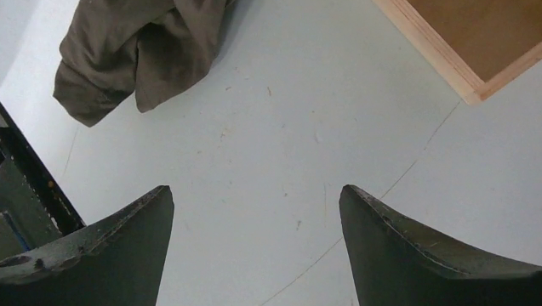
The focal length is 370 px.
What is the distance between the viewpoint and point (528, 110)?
235 millimetres

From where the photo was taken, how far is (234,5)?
30.4 centimetres

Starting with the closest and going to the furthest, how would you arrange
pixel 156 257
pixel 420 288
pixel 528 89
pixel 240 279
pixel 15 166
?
pixel 420 288, pixel 156 257, pixel 528 89, pixel 240 279, pixel 15 166

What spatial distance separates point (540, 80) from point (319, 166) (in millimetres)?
152

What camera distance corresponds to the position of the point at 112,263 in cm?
8.6

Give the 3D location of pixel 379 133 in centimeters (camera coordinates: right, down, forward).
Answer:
(7.9, -1.4, 26.9)

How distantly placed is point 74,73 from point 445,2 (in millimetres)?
284

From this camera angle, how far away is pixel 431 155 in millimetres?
257

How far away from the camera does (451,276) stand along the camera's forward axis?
0.216ft

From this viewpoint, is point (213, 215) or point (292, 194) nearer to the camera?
point (292, 194)

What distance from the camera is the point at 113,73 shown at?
0.306 meters

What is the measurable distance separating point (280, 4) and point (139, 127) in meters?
0.174

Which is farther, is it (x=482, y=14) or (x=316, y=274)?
(x=316, y=274)

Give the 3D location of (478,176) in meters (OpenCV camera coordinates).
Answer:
(0.138, 0.016, 0.248)

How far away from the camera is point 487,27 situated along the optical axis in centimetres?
23.8

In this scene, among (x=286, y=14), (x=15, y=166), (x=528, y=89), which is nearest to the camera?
(x=528, y=89)

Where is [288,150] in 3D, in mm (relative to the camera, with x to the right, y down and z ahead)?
(13, -2, 295)

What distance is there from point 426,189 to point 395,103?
0.064 metres

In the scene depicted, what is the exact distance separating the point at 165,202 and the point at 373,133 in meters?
0.181

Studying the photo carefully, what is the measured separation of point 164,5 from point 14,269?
277 mm

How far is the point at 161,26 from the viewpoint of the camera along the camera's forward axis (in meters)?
0.308

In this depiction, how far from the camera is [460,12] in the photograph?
0.797ft

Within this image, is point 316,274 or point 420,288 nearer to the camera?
point 420,288
